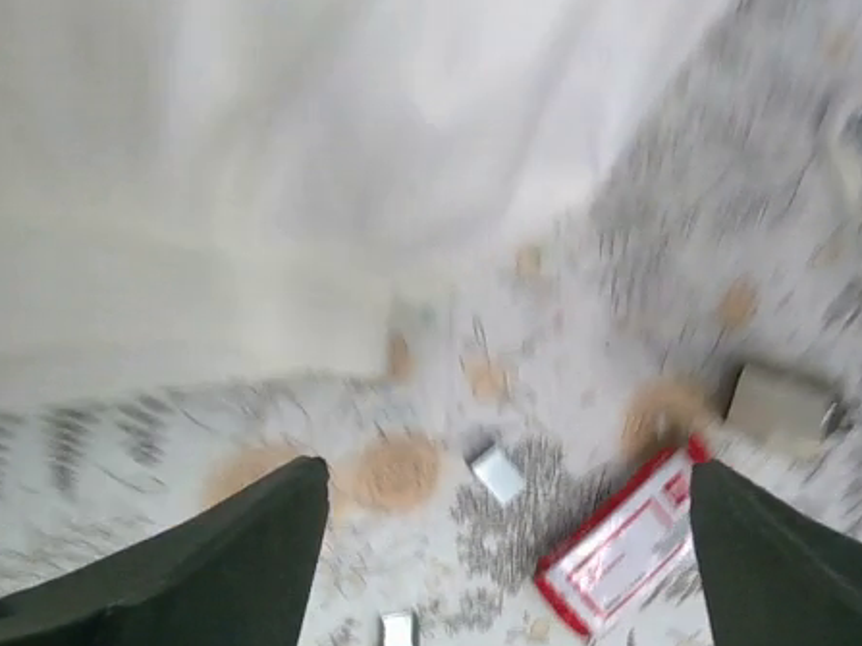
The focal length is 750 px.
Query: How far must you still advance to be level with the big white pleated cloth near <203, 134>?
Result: Roughly 2.8 inches ahead of the tips.
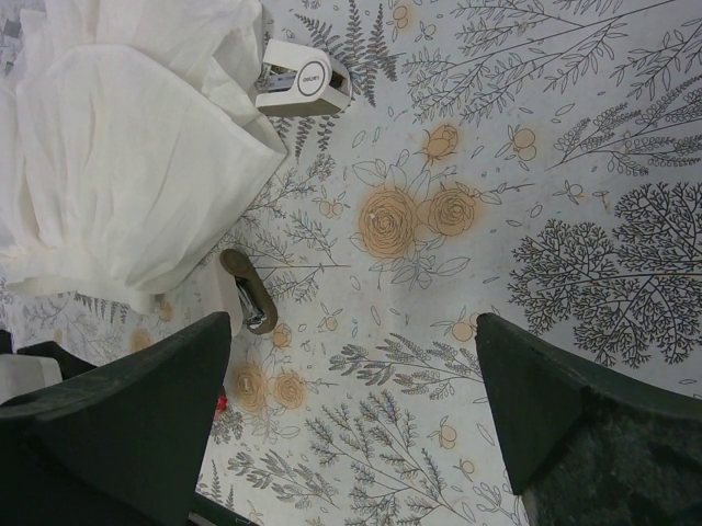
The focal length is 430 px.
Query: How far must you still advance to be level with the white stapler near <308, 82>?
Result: Roughly 6.6 inches ahead of the tips.
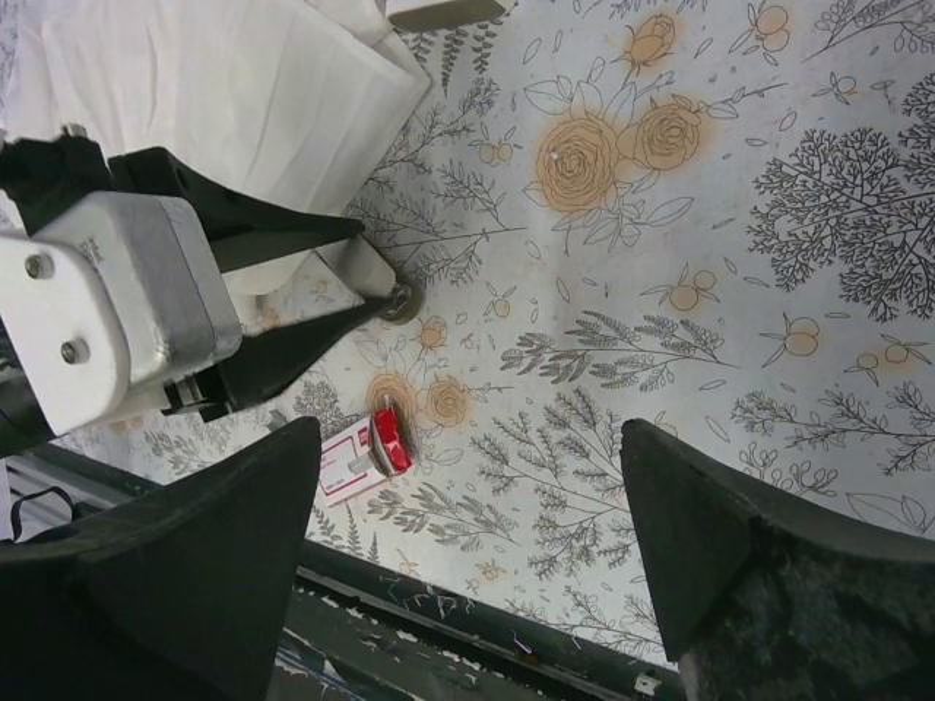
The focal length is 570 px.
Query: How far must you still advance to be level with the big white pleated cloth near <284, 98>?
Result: Roughly 8.9 inches ahead of the tips.
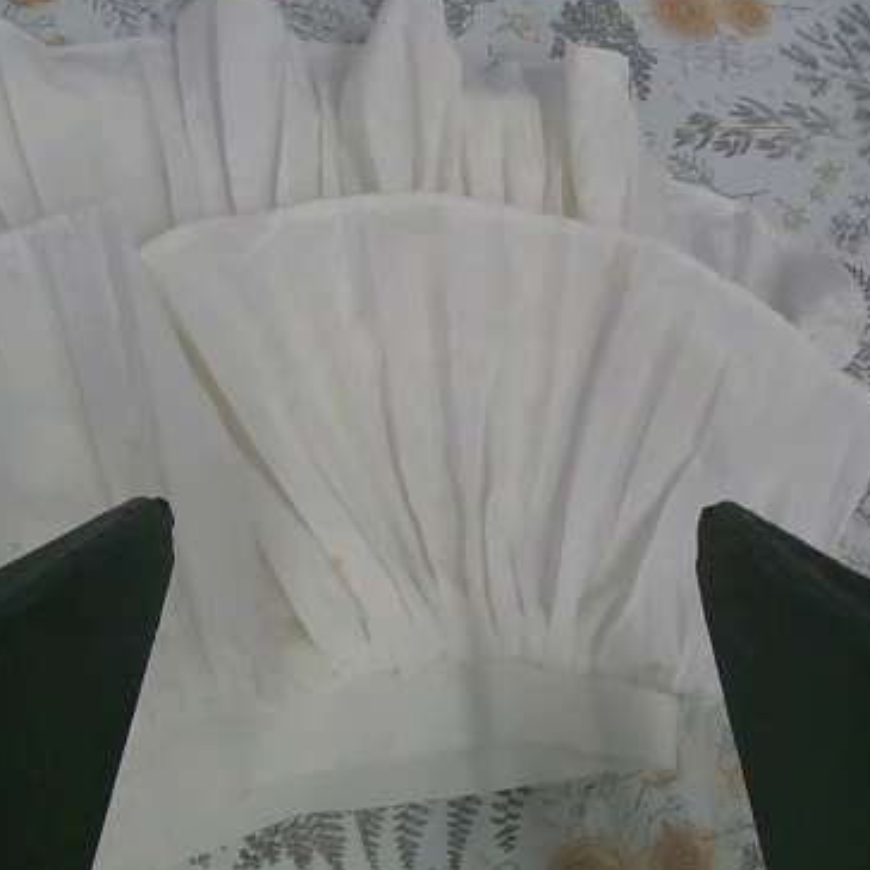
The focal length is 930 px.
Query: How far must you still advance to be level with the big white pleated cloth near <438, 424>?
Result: Roughly 5.4 inches ahead of the tips.
